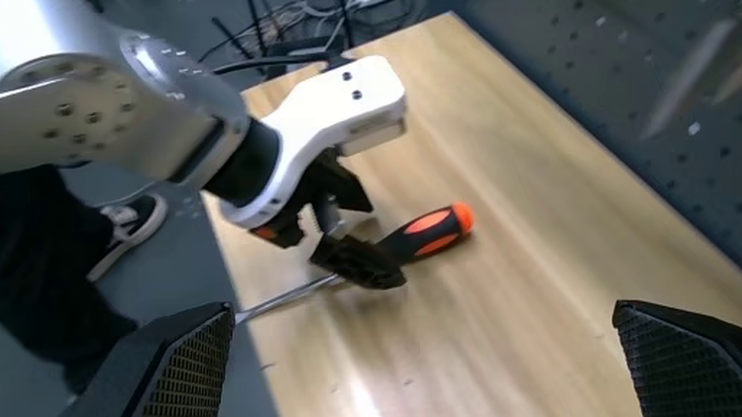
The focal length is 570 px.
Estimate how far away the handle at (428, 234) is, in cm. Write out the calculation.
True span ≈ 2.6 cm
Endpoints: (420, 216), (436, 252)
Span in pixels = sqrt((436 - 420)^2 + (252 - 216)^2) = 39 px
Depth = focal length * true span / span in pixels = 570 * 2.6 / 39 = 38.0 cm
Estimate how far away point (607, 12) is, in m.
0.371
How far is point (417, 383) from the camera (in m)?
0.342
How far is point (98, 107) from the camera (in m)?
0.236
